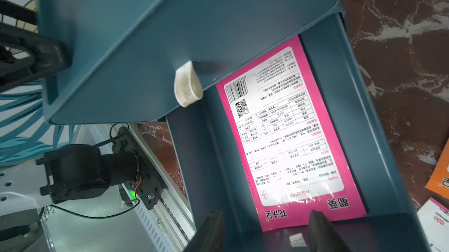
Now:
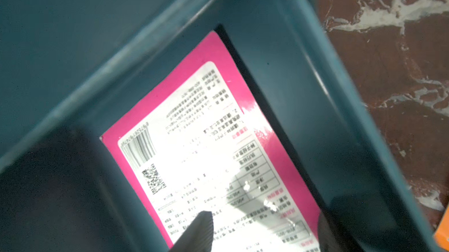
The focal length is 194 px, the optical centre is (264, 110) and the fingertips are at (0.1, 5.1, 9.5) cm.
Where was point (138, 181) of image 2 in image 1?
[230, 109]
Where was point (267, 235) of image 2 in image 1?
[302, 145]
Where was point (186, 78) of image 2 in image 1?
[274, 53]
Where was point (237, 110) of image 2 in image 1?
[299, 74]
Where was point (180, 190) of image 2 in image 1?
[257, 115]
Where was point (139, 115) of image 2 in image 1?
[242, 71]
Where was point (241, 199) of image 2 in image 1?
[292, 122]
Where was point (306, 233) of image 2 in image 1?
[325, 146]
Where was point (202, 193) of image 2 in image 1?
[270, 117]
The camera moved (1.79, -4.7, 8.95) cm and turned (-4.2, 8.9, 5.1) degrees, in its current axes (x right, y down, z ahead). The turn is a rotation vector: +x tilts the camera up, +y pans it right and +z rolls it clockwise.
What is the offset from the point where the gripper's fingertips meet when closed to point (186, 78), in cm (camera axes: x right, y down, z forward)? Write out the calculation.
In image 1: (274, 53)
Lens distortion: small
With the camera's turn undone = (274, 53) rotated by (4.2, -8.9, -5.1) degrees = (238, 37)
Shift in x = 238 − 186 = 52 px
Pixels from centre = 238 − 264 = -26 px
Depth = (focal length × move right − pixels from centre × move ahead) ÷ shift = (194 × 1.79 − (-26) × 8.95) ÷ 52 = (347.26 − (-232.7)) ÷ 52 = 579.96 ÷ 52 = 11.2 cm
Right of the camera = (x − centre x) × depth ÷ focal length = (186 − 264) × 11.2 ÷ 194 = -4.5 cm
Down from the camera = (y − centre y) × depth ÷ focal length = (78 − 110) × 11.2 ÷ 194 = -1.8 cm
From the fingertips = (right, down, depth) − fingertips = (-4.5, -1.8, 11.2) − (0.1, 5.1, 9.5) = (-4.6, -6.9, 1.7) cm
Would closing now pinch that exact spot? no
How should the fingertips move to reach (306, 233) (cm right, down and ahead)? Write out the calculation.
In image 1: (325, 146)
Lens distortion: small
With the camera's turn undone = (325, 146) rotated by (4.2, -8.9, -5.1) degrees = (295, 126)
Shift in y = 126 − 233 = -107 px
Pixels from centre = 126 − 110 = 16 px
Depth = (focal length × move down − pixels from centre × move ahead) ÷ shift = (194 × (-4.7) − 16 × 8.95) ÷ (-107) = (-911.8 − 143.2) ÷ (-107) = -1055 ÷ (-107) = 9.9 cm
Right of the camera ≈ 2.1 cm
Down from the camera ≈ 5.9 cm
From the fingertips = (right, down, depth) − fingertips = (2.1, 5.9, 9.9) − (0.1, 5.1, 9.5) = (2.0, 0.8, 0.4) cm
Would closing now pinch that exact spot? maybe
